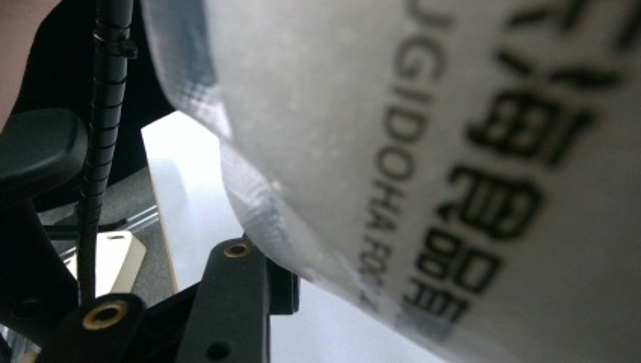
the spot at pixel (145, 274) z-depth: 43 inches
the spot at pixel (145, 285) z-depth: 42 inches
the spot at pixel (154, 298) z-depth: 41 inches
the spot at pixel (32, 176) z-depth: 7 inches
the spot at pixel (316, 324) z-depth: 8 inches
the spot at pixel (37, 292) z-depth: 11 inches
